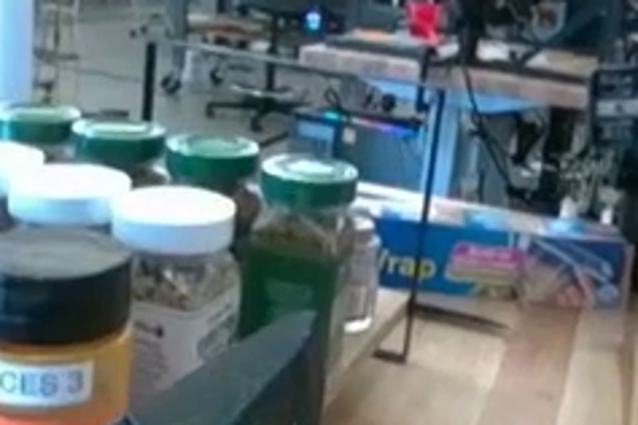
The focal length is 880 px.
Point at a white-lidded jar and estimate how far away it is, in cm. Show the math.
Pixel: (63, 195)
Opposite edges: (9, 191), (116, 198)
Size in the image = sqrt((116 - 9)^2 + (198 - 191)^2) = 107 px
Physical size ≈ 3.7 cm
Distance from the camera = focal length * physical size / size in the image = 880 * 3.7 / 107 = 30.4 cm
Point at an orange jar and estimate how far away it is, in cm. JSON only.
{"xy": [49, 297], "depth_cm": 23.8}
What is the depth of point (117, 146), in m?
0.414
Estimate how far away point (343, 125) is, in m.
2.753
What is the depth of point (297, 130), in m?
2.902
